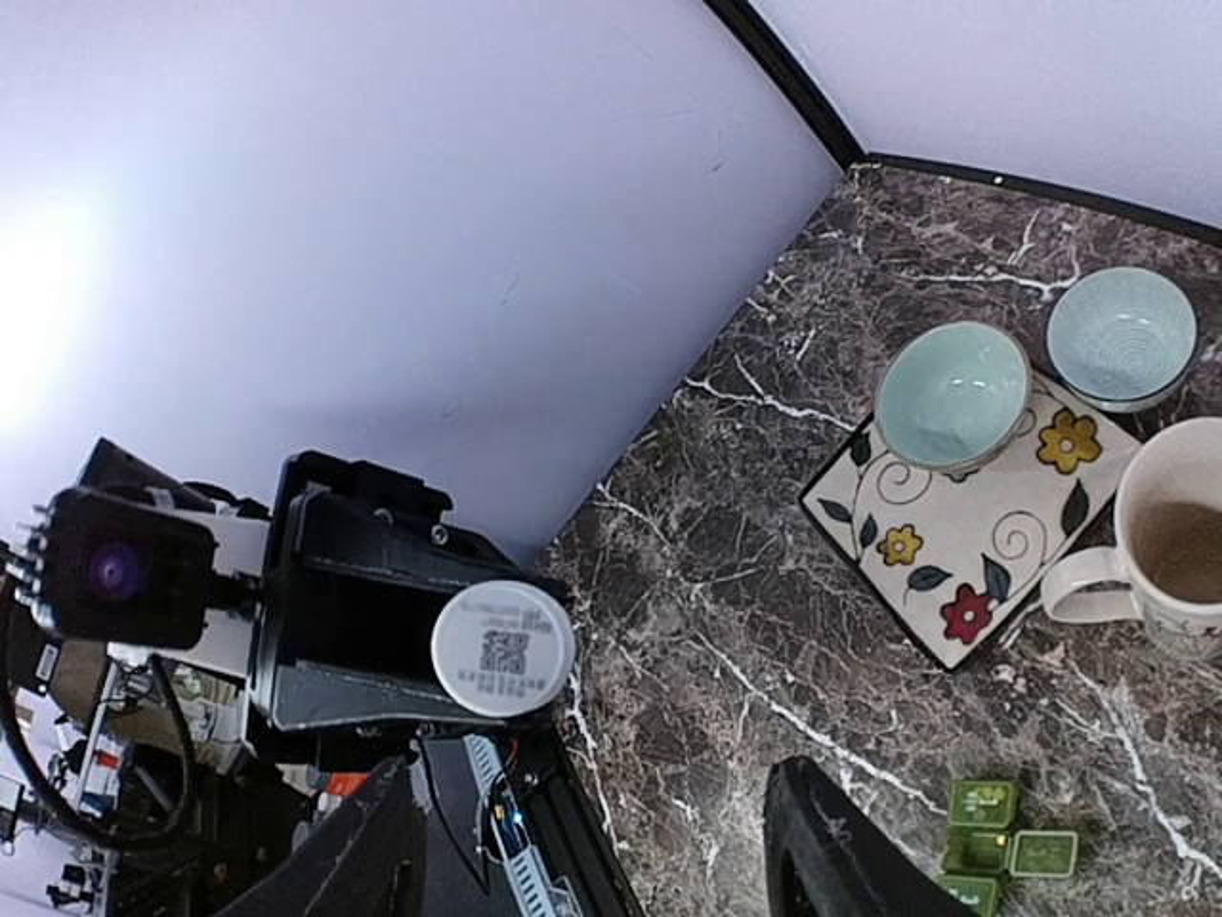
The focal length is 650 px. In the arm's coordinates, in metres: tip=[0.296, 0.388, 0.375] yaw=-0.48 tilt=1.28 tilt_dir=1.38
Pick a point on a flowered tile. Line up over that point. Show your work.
Flowered tile: pixel (951, 549)
Where the gripper would land: (1006, 836)
Gap right in the picture ≈ 0.014 m (measured in the arm's xy plane; from this camera angle, the point appears left of the landing spot)
Gap up in the picture ≈ 0.202 m
Picture right, in the arm's axes = (cos(yaw), sin(yaw)) = (cos(-0.48), sin(-0.48)) = (0.887, -0.462)
Picture up, in the arm's axes = (-sin(yaw), cos(yaw)) = (0.462, 0.887)
Move = gap right * picture right + gap up * picture up = 0.014 * (0.887, -0.462) + 0.202 * (0.462, 0.887) = (0.106, 0.173) m
Goal = tip + move = (0.296, 0.388) + (0.106, 0.173) = (0.402, 0.561) m
Length of the move = sqrt(0.106^2 + 0.173^2) = 0.203 m
Lined up before moving (within 0.02 m)? 0.203 >= 0.02, so no
